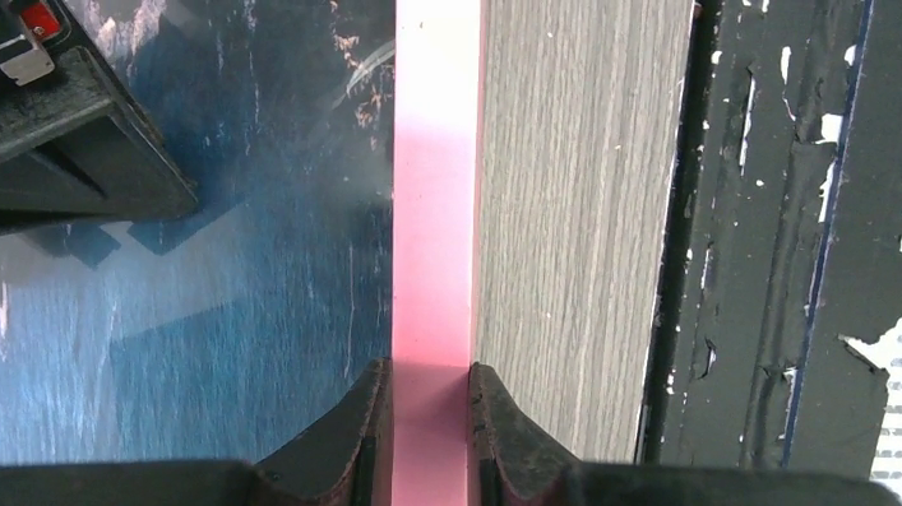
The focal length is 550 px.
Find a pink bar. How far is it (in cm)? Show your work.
Position in the image: (439, 24)
Edge pixels: (394, 305), (474, 306)
Apparent size = sqrt((474 - 394)**2 + (306 - 305)**2) = 80 px
True size ~ 2.0 cm
Depth = focal length * true size / apparent size = 550 * 2.0 / 80 = 13.8 cm
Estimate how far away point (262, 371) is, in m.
0.239
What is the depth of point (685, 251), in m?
0.240
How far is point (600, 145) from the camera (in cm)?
23.1
